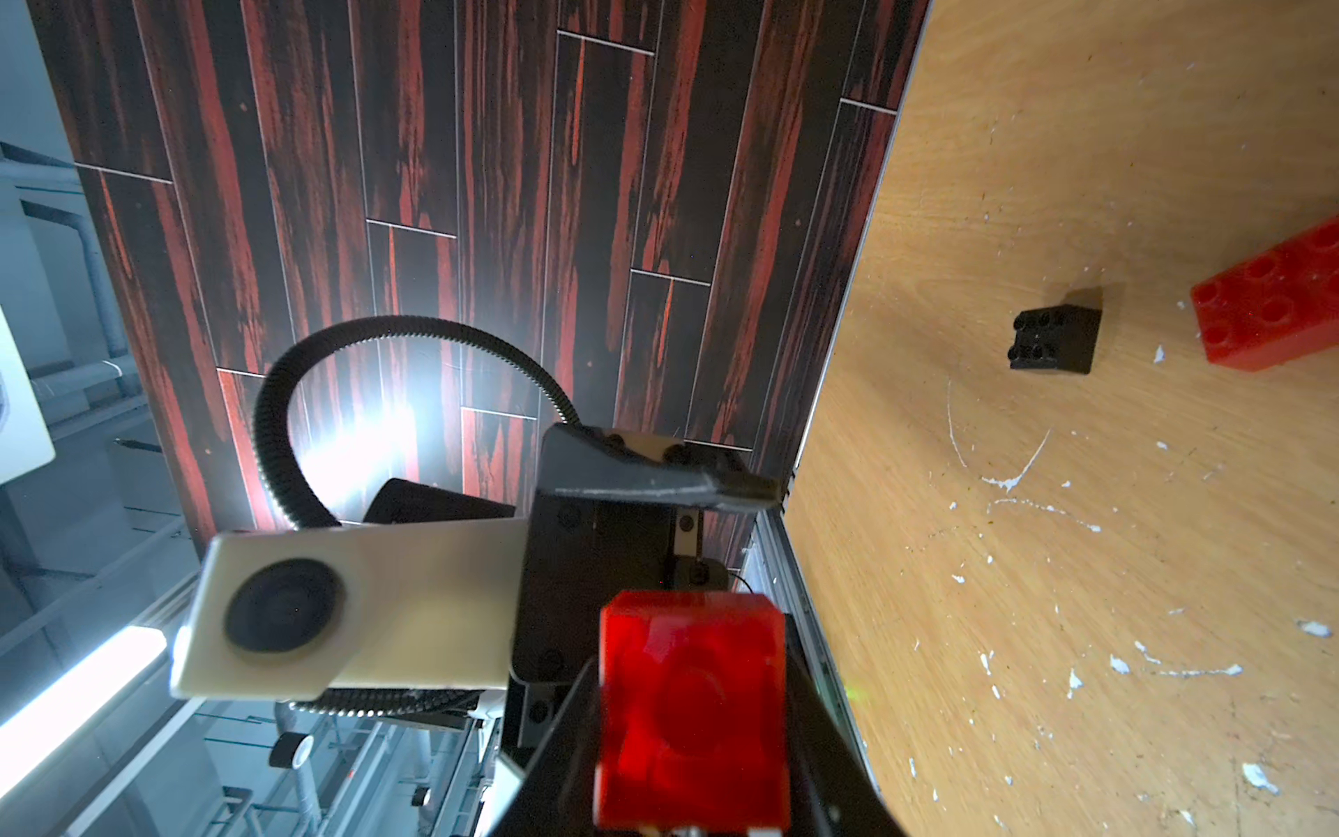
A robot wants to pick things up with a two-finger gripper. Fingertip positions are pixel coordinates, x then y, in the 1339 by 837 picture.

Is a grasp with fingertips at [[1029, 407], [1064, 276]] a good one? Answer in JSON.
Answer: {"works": true}

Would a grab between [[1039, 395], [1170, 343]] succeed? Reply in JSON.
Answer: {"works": false, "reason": "slips"}

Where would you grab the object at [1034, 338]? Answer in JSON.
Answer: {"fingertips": [[1051, 393], [1073, 289]]}

